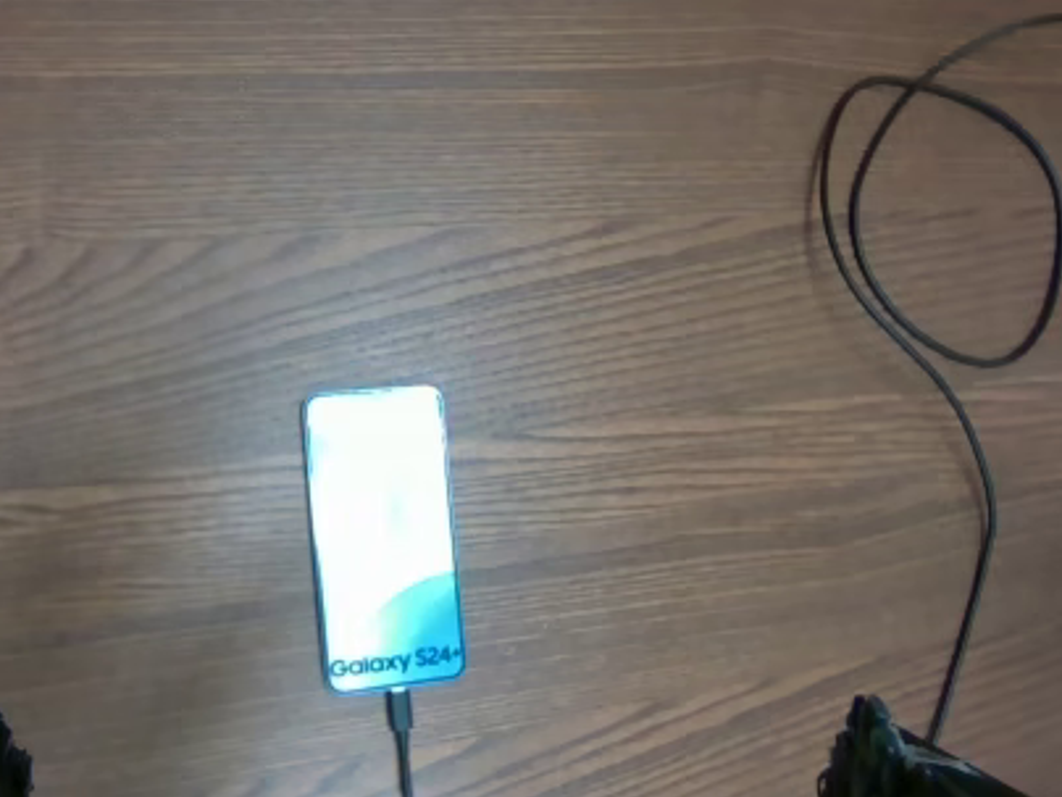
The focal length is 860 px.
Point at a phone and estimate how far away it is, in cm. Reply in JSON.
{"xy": [377, 464], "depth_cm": 45.5}
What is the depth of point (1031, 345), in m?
0.58
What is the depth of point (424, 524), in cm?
45.9
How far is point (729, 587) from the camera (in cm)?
50.9
